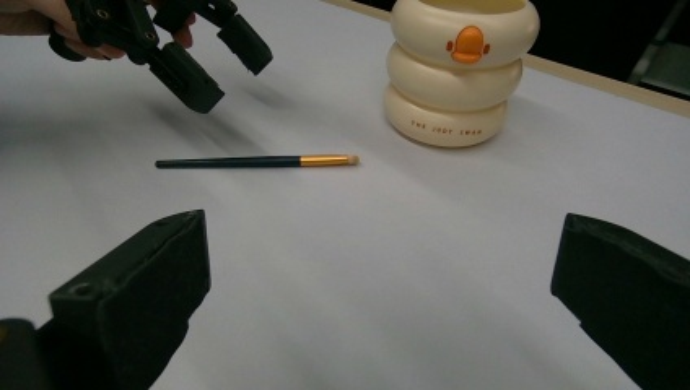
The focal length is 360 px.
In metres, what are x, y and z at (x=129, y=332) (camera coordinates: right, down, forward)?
(-0.038, 0.024, 0.062)

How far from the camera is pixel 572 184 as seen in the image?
0.254 meters

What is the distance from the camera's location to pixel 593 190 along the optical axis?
0.818 ft

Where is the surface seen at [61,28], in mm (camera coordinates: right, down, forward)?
(-204, -120, 253)

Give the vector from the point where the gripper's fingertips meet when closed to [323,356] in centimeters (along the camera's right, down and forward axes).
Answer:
(-1.9, 7.0, 5.4)

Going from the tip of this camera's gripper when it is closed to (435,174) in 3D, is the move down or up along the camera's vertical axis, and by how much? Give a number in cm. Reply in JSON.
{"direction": "up", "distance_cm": 2.1}

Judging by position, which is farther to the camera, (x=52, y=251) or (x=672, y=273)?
(x=52, y=251)

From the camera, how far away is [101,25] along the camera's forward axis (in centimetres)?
19.3

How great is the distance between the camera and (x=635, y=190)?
25.0cm

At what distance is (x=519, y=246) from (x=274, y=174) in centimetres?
17.1

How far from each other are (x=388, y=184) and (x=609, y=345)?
18.4 centimetres

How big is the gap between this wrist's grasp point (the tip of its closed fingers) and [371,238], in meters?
0.108

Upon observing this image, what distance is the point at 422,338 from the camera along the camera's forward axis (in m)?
0.172

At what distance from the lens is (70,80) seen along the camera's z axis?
14.49 inches

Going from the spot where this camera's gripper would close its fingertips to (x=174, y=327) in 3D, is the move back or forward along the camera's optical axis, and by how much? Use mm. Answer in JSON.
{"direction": "back", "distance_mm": 37}

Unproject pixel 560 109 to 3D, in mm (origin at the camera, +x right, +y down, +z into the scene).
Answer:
(203, -80, 330)

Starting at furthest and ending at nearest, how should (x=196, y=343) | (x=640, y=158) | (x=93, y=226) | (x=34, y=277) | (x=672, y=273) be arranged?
(x=640, y=158), (x=93, y=226), (x=34, y=277), (x=196, y=343), (x=672, y=273)

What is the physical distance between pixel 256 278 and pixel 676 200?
28.6 cm

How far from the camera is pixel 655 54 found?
1292 millimetres

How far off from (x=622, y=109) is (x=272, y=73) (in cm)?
34.5

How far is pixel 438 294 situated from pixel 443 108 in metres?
0.136

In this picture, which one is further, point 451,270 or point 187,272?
point 451,270

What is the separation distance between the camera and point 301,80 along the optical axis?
1.205 feet

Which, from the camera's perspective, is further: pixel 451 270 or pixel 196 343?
pixel 451 270

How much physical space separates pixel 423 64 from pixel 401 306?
0.538 feet

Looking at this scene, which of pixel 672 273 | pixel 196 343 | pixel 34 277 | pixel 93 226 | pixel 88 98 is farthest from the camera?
pixel 88 98

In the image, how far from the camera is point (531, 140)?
29.3 cm
